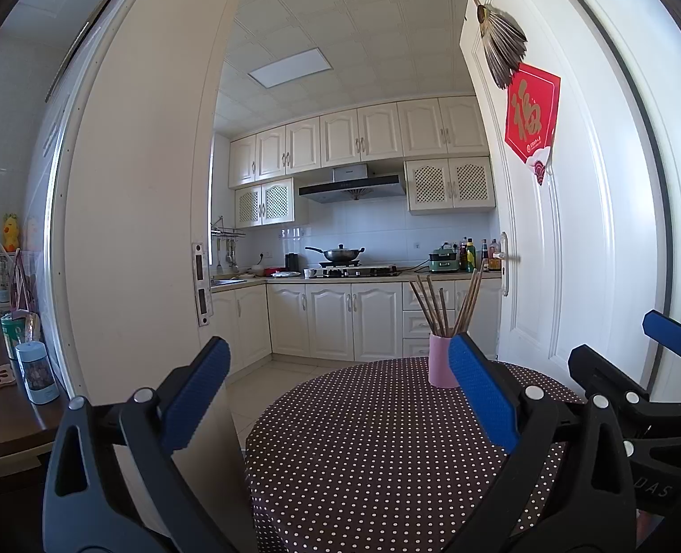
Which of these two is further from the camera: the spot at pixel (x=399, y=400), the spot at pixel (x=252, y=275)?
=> The spot at pixel (x=252, y=275)
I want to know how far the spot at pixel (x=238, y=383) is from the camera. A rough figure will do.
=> 1.9 m
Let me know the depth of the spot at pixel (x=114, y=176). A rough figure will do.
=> 0.3 m
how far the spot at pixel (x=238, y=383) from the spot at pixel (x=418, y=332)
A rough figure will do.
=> 1.4 m
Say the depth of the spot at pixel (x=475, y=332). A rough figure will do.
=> 1.8 m
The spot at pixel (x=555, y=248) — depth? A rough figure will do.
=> 0.6 m
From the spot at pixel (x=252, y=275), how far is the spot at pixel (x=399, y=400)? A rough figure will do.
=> 2.4 m
